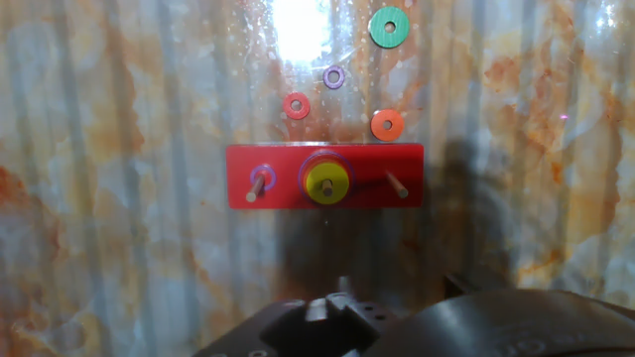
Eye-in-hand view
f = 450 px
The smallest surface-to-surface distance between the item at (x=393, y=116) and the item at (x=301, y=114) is 57 mm.
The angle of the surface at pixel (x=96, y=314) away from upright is 90°.
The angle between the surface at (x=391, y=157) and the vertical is 90°.
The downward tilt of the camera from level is 78°.
